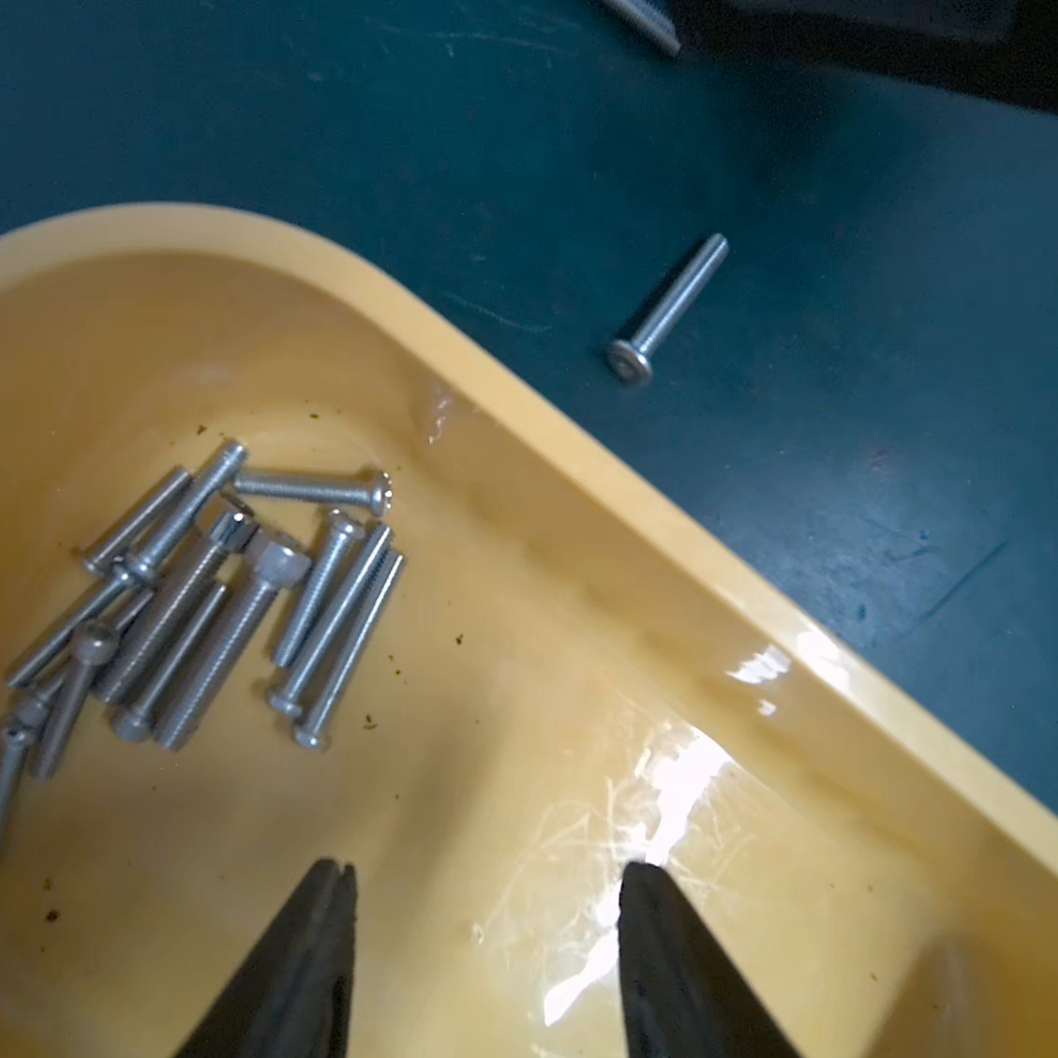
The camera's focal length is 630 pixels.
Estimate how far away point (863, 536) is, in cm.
14.5
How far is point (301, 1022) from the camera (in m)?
0.067
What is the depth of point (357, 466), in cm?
13.7
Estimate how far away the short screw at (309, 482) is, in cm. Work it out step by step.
Physical size ≈ 3.2 cm
Opposite edges: (242, 471), (391, 496)
Apparent size = sqrt((391 - 242)^2 + (496 - 471)^2) = 151 px
Depth = focal length * physical size / apparent size = 630 * 3.2 / 151 = 13.4 cm
